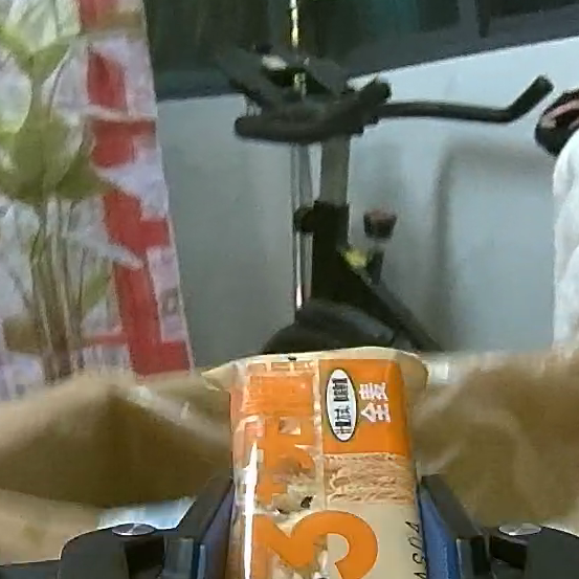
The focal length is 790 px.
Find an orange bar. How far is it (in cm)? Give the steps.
Position in the image: (328, 524)
Endpoints: (235, 532), (419, 530)
Apparent size = √((419 − 235)² + (532 − 530)²) = 184 px
Actual size ≈ 2.8 cm
Distance = focal length × actual size ÷ apparent size = 790 × 2.8 ÷ 184 = 12.0 cm
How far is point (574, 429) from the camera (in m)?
0.360
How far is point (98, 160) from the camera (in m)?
1.100
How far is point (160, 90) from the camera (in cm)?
158.7
